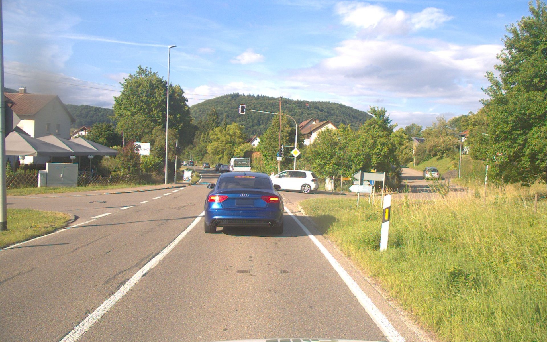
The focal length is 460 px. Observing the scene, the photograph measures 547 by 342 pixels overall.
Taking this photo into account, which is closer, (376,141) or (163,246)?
(163,246)

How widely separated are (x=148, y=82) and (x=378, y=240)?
73.4 meters

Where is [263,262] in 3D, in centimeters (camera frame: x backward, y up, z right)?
(-742, -145, -24)

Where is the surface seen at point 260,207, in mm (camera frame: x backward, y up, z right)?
(-9787, -791, -377)

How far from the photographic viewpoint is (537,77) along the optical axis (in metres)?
17.6

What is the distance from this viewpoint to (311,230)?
11.7 metres

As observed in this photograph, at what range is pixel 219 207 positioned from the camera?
978 cm

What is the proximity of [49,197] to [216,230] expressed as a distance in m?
19.4

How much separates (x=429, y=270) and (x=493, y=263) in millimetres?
1192

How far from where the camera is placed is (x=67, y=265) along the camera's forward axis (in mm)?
7130

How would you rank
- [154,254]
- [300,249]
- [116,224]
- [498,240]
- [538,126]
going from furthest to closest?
[538,126] > [116,224] > [300,249] > [154,254] > [498,240]

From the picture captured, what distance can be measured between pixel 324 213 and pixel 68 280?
9.53 metres

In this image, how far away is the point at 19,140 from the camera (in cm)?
3185

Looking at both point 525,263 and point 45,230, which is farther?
point 45,230

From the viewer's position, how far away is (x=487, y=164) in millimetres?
19988

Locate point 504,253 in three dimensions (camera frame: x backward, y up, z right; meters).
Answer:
(-7.01, -1.24, 3.46)

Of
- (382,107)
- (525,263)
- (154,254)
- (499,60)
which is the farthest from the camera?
(382,107)

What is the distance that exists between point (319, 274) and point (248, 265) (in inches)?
45.1

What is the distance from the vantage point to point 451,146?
76970 mm

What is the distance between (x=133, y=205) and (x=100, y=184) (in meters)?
14.6

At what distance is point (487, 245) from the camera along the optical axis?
7.72 metres

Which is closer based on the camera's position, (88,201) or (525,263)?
(525,263)

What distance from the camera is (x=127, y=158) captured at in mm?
36162
